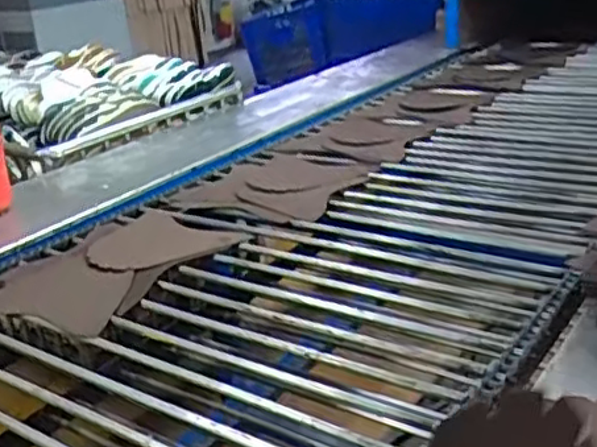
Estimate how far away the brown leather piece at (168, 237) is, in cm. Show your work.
Opposite edges: (88, 263), (245, 234)
True size ~ 27.3 cm
Size in the image = sqrt((245 - 88)**2 + (263 - 234)**2) = 160 px
Focal length ~ 760 px
Depth = focal length * true size / size in the image = 760 * 27.3 / 160 = 129.7 cm
